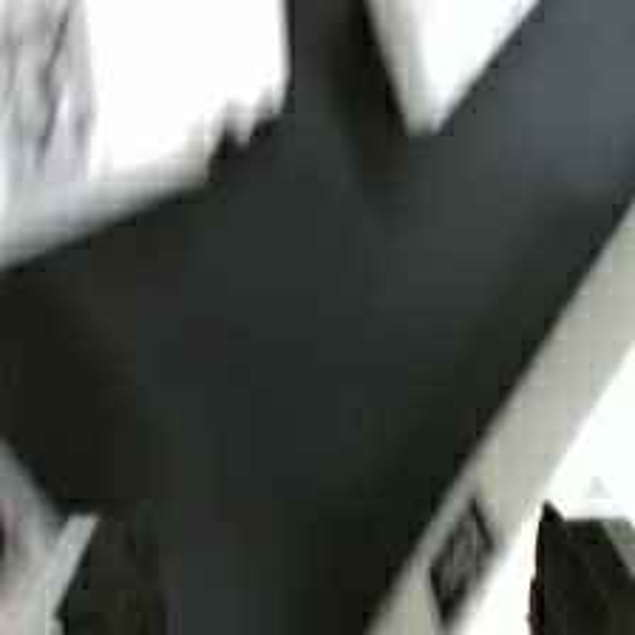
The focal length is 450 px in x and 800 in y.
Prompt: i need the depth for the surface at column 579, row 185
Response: The surface at column 579, row 185 sits about 5.6 inches away.

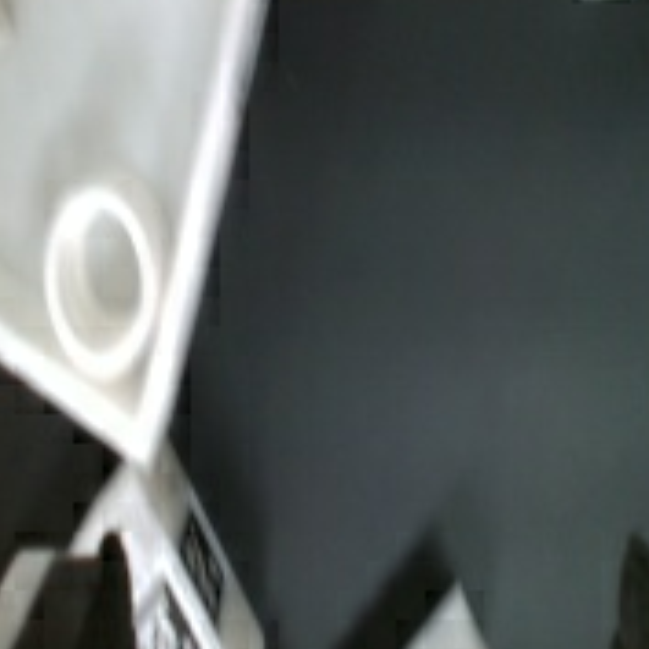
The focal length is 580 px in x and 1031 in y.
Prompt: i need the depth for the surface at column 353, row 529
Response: The surface at column 353, row 529 sits about 8.8 inches away.

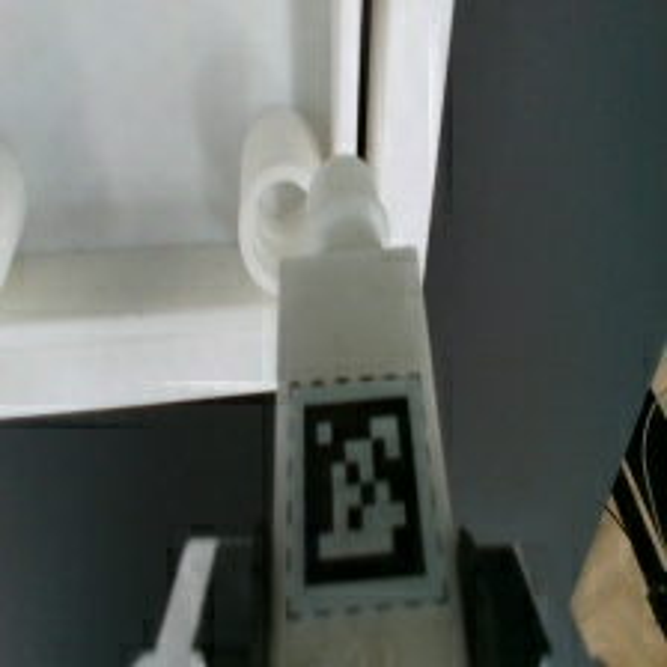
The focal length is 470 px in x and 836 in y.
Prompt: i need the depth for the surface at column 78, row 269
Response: The surface at column 78, row 269 sits about 7.5 inches away.

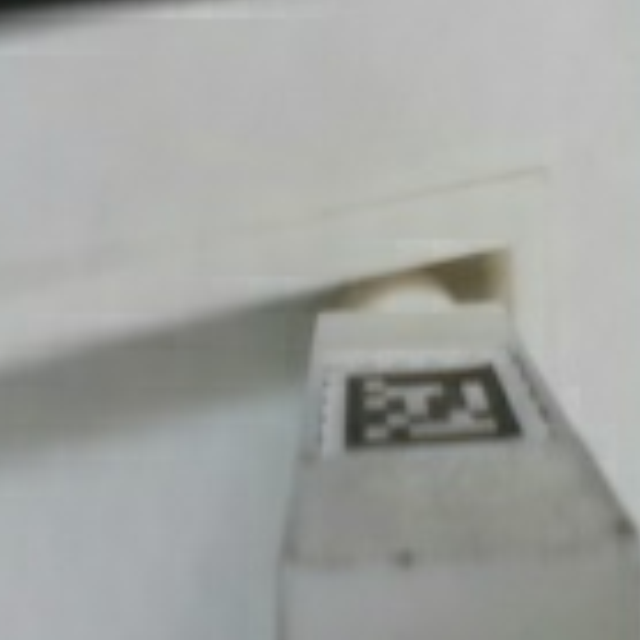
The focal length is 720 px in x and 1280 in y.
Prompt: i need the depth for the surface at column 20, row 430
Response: The surface at column 20, row 430 sits about 5.9 inches away.

